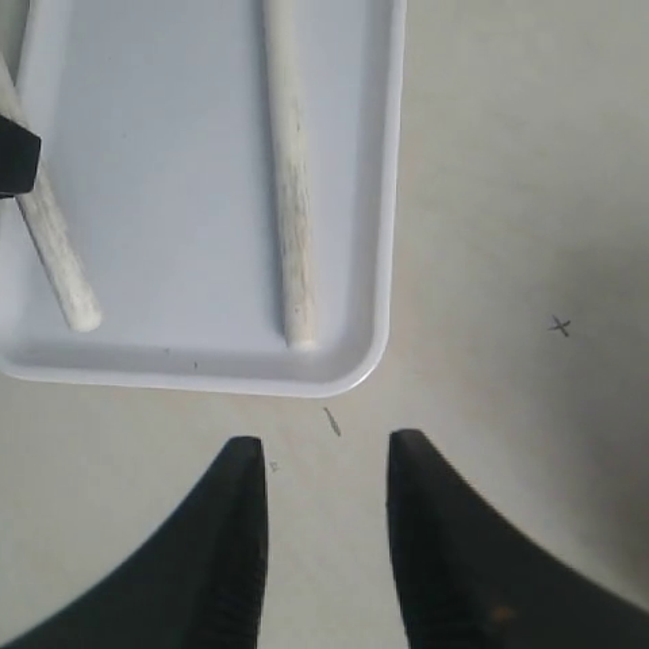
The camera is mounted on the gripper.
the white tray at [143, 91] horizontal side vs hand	Left
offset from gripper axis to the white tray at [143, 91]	Left 8.7 centimetres and up 5.4 centimetres
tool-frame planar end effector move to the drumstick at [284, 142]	Left 1.3 centimetres and up 3.2 centimetres
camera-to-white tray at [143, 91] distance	34.7 centimetres
